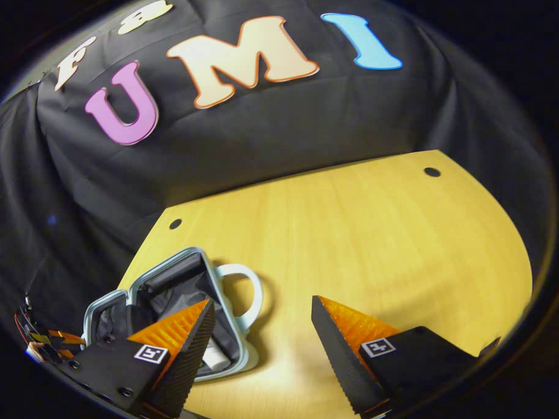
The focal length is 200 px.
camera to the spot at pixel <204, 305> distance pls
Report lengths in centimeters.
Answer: 12.7 centimetres
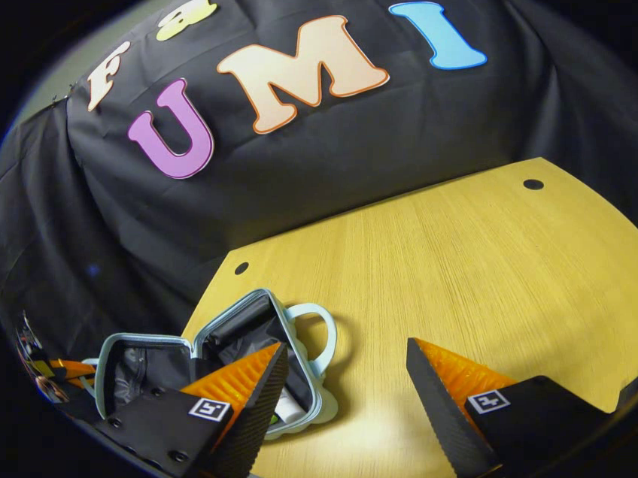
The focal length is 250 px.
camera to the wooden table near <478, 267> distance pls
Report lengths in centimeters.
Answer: 34.7 centimetres
